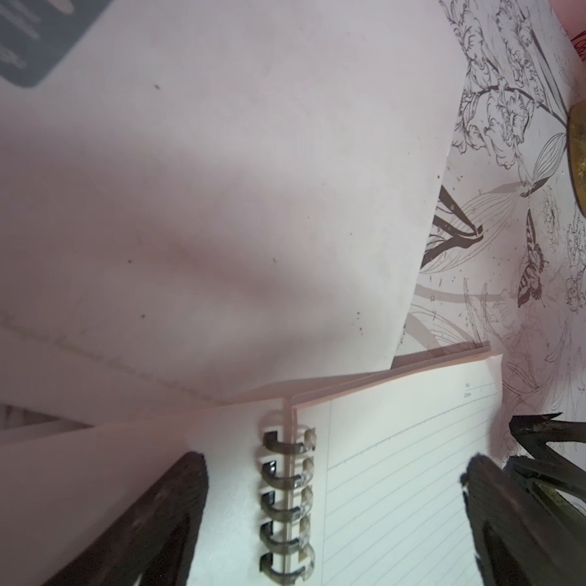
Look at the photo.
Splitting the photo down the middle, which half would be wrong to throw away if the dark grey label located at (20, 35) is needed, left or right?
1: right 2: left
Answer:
2
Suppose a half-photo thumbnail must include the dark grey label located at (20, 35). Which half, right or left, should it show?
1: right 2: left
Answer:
2
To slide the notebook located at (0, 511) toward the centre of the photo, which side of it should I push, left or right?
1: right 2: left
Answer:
2
